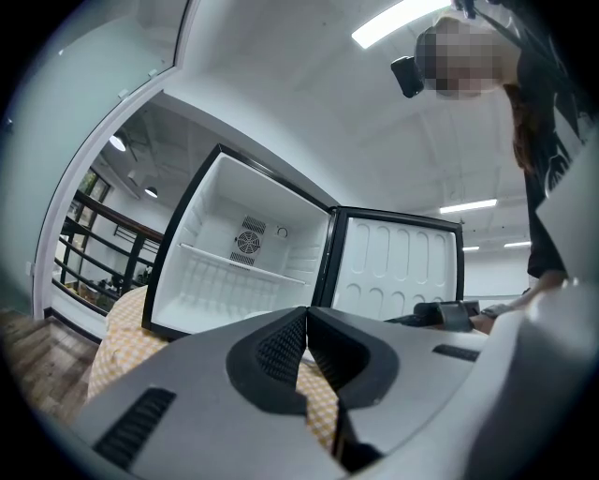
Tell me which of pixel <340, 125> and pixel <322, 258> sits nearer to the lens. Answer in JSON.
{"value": "pixel <322, 258>"}
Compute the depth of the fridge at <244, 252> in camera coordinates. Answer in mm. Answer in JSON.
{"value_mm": 498}
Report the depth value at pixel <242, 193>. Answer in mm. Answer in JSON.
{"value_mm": 439}
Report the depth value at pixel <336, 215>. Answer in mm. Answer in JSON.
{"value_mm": 438}
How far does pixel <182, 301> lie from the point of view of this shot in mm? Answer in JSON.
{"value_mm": 329}
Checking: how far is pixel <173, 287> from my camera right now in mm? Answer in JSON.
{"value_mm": 290}
